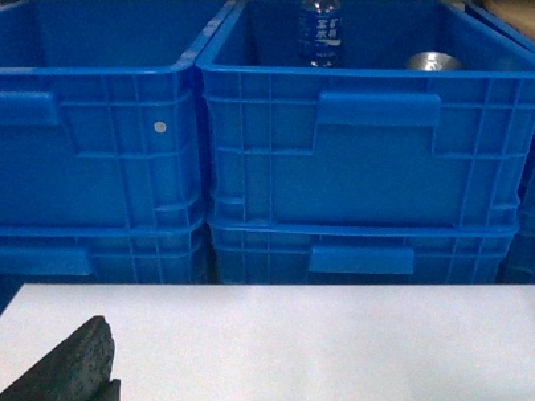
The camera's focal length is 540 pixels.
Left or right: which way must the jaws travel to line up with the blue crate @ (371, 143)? right
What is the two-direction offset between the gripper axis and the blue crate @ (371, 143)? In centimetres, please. 6.8 right and 12.1 down
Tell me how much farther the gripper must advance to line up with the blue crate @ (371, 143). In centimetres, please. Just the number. 37.5
